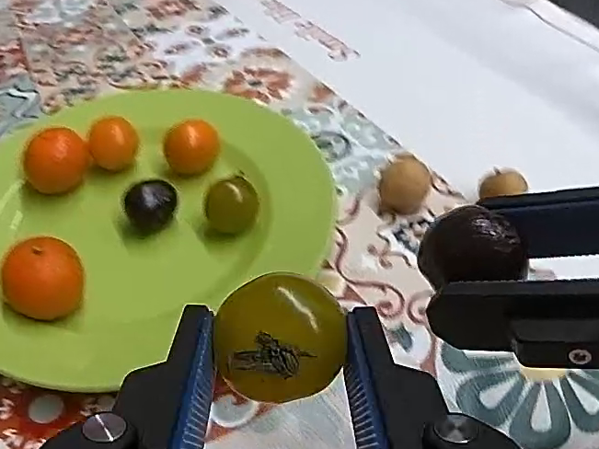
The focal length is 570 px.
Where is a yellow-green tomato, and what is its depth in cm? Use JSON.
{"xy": [279, 337], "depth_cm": 11.0}
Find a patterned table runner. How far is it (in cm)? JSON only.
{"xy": [65, 33], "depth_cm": 50.8}
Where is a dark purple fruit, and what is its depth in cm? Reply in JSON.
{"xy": [472, 247], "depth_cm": 13.2}
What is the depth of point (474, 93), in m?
0.40
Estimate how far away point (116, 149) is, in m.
0.32
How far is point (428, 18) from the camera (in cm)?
49.8
